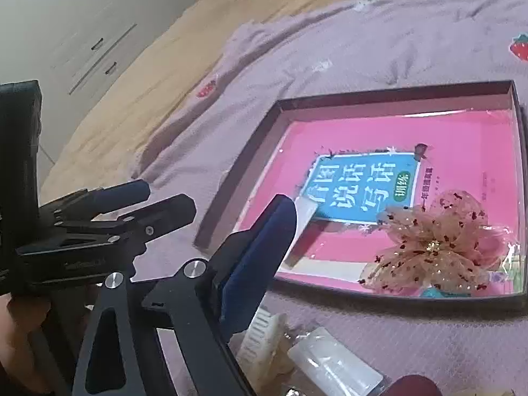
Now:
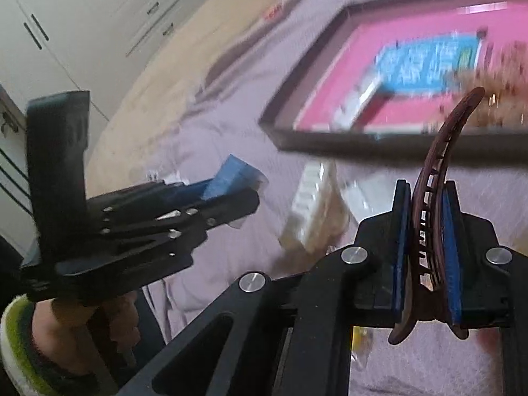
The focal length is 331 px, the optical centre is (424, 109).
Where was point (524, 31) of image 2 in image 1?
[465, 151]
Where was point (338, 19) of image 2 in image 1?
[271, 116]
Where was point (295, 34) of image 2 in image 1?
[227, 123]
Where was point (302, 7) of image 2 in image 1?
[236, 87]
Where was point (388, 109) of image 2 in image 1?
[323, 239]
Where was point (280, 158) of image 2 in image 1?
hidden
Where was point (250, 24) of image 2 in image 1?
[185, 92]
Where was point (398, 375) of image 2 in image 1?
out of view
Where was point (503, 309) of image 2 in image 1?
on the gripper
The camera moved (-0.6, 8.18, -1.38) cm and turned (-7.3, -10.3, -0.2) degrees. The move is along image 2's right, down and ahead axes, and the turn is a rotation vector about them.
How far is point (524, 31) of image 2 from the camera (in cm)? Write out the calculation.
Match in image 1: (465, 151)
Lens distortion: too large to triangulate
Depth by eye ~ 33.2 cm
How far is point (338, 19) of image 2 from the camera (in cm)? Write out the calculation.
Match in image 1: (271, 116)
Lens distortion: too large to triangulate
Depth by eye ~ 43.4 cm
